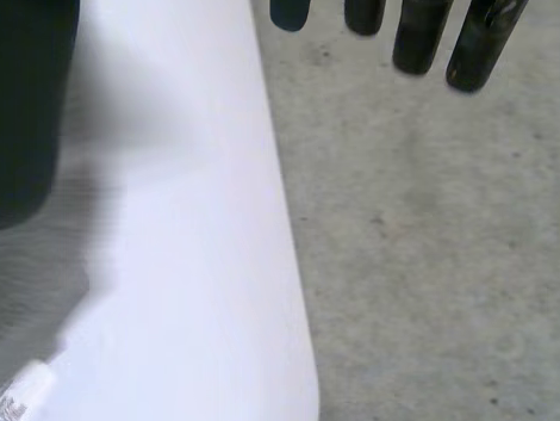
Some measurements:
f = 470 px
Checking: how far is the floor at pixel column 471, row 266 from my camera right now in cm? 53.3 centimetres
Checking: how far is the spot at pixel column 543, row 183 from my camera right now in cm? 49.5 centimetres
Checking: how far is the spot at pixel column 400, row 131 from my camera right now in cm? 52.3 centimetres
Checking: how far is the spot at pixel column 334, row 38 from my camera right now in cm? 52.1 centimetres
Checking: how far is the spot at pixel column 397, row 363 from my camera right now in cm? 58.2 centimetres
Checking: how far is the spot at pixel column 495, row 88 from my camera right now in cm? 48.8 centimetres
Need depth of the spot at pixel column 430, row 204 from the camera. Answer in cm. 53.1 centimetres
